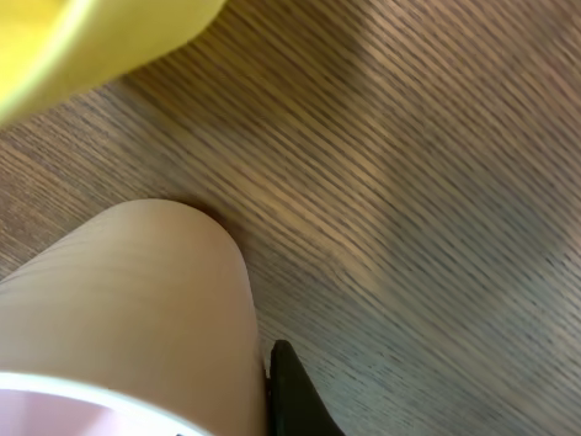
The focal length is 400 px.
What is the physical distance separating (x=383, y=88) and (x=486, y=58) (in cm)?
2.7

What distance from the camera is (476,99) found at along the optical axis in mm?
111

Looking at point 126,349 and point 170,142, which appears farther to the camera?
point 170,142

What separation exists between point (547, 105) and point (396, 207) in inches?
1.87

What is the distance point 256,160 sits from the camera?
0.399 feet

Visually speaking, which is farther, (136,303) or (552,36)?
(552,36)

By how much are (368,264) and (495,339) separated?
0.170 feet

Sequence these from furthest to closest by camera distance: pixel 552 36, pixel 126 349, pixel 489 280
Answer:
1. pixel 489 280
2. pixel 552 36
3. pixel 126 349

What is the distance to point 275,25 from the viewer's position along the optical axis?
108mm

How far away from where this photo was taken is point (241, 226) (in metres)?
0.130

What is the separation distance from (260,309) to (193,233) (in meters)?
0.045

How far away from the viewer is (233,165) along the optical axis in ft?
0.403

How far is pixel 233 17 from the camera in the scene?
107 millimetres

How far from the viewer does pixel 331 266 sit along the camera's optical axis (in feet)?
0.437

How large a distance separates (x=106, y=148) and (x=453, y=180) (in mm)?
107

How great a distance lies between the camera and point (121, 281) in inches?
2.99

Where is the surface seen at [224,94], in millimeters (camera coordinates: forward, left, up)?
(115, 19, 36)

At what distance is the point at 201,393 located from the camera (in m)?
0.061

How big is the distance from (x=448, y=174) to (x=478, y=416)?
9.6cm

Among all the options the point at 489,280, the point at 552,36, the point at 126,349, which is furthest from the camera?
the point at 489,280

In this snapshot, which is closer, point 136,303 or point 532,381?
point 136,303

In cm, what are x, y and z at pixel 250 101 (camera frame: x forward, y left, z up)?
(11.5, 1.2, 3.4)

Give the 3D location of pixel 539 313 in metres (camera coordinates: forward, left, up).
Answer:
(0.134, -0.081, -0.031)
